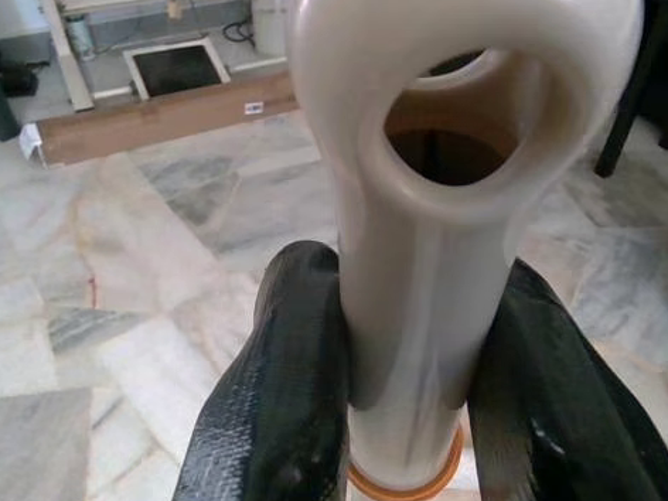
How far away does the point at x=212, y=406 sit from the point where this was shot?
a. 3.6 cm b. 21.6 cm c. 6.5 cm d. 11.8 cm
c
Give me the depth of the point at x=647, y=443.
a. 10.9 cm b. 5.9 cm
b
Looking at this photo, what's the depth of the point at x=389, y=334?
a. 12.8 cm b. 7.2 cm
b
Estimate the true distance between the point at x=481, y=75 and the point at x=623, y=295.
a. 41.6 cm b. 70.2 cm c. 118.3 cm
c
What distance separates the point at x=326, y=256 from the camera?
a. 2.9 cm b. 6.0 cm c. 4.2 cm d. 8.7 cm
d
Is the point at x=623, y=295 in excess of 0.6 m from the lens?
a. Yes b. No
a
